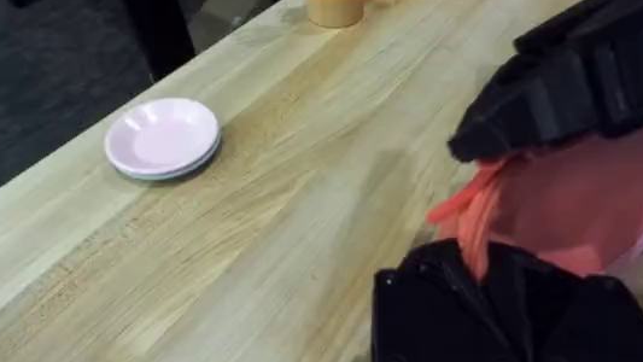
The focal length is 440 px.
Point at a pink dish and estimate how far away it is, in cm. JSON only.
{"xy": [163, 134], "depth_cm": 33.3}
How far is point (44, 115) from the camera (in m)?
1.64
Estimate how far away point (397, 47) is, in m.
0.42
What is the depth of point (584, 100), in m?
0.14
